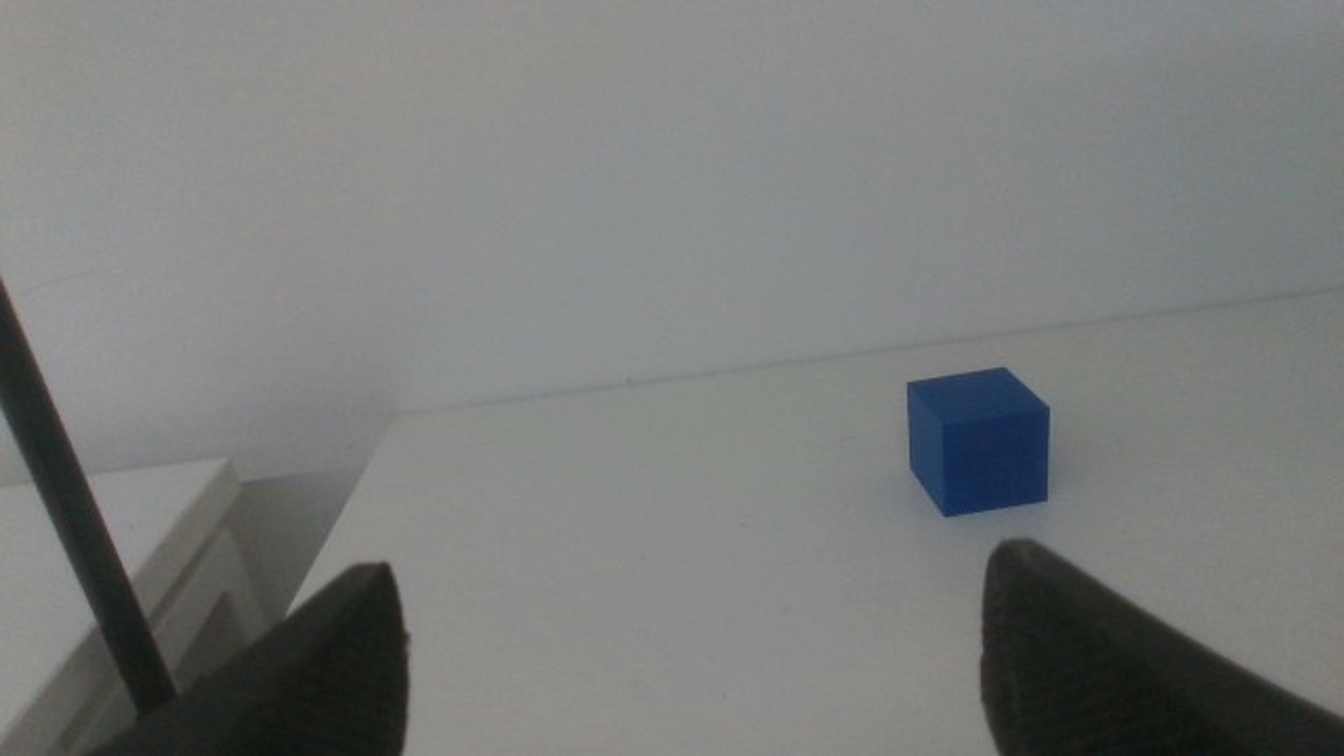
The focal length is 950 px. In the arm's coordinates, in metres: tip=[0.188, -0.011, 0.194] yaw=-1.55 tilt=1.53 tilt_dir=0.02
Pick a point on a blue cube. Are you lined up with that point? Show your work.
Blue cube: pixel (977, 444)
Where the gripper would land if lowered vertically: below the picture
Offset right in the picture ~ 0.119 m
Offset up in the picture ~ 0.281 m
Picture right, in the arm's axes = (cos(yaw), sin(yaw)) = (cos(-1.55), sin(-1.55)) = (0.021, -1.000)
Picture up, in the arm's axes = (-sin(yaw), cos(yaw)) = (1.000, 0.021)
Move = offset right * picture right + offset up * picture up = 0.119 * (0.021, -1.000) + 0.281 * (1.000, 0.021) = (0.283, -0.113) m
New position = tip + move = (0.188, -0.011) + (0.283, -0.113) = (0.471, -0.124) m
Distance to move = sqrt(0.283**2 + (-0.113)**2) = 0.305 m
Lined up (within 0.02 m)? 0.305 >= 0.02, so no
